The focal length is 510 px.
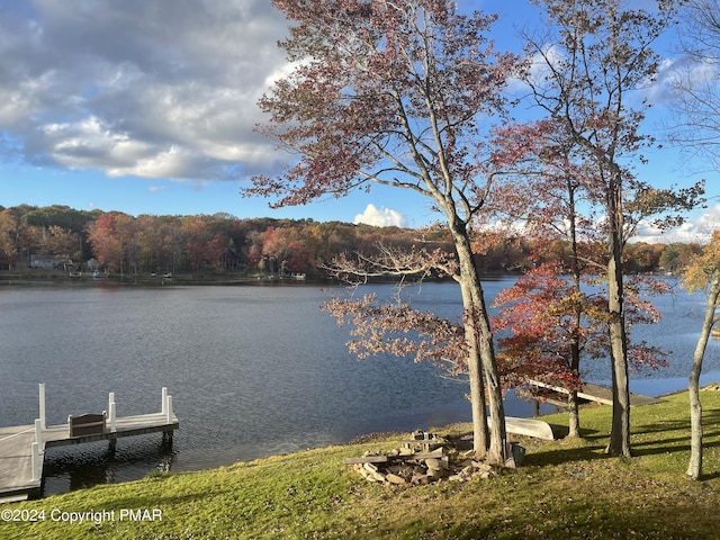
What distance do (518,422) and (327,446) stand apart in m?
6.76

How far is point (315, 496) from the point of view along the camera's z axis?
31.3 ft

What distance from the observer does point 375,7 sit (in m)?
10.7

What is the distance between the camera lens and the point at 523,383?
13242 millimetres

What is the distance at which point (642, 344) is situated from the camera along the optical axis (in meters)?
13.7

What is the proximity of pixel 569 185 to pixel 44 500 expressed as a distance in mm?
14282

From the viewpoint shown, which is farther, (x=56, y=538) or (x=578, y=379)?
(x=578, y=379)

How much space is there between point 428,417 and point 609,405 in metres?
7.42

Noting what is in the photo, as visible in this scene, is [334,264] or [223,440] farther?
[223,440]

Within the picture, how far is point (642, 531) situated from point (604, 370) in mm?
27050

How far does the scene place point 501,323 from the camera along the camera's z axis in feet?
45.1

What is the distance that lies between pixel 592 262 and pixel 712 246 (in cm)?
2013

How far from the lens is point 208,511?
371 inches

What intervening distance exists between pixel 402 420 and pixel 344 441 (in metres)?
3.64

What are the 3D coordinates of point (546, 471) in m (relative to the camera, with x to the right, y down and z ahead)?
(3.60, 3.90, 9.94)

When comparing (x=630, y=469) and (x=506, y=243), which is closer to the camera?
(x=630, y=469)

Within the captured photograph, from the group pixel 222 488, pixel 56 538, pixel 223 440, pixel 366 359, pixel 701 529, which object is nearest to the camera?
pixel 701 529

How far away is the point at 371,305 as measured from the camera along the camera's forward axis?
1101cm

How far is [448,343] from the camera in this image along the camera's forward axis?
1097cm

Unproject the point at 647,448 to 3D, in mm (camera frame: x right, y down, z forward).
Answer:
(6654, 4128, 11898)

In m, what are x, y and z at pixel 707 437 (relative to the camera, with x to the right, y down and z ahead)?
(8.63, 4.15, 12.78)

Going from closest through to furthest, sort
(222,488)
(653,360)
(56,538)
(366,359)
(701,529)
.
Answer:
(701,529)
(56,538)
(222,488)
(653,360)
(366,359)

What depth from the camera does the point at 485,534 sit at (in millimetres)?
7055
